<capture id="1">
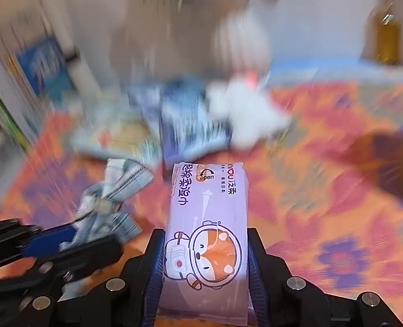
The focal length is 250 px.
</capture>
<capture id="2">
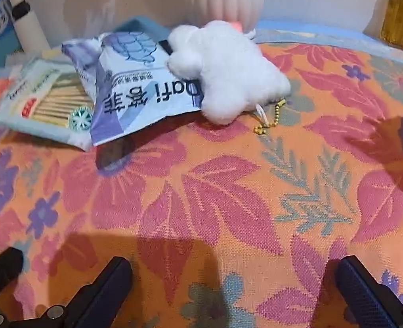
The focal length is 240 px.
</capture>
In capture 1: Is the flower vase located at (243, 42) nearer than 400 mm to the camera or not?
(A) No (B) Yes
B
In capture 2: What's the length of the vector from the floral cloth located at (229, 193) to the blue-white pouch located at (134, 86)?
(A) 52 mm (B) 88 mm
B
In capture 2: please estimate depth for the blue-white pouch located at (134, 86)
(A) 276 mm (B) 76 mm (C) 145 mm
C
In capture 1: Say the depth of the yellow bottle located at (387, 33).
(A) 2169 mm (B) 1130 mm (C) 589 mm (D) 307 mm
D
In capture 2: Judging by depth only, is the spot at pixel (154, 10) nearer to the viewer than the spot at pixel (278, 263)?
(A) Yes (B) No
B
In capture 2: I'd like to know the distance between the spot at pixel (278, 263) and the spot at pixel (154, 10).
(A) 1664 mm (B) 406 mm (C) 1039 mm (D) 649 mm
B
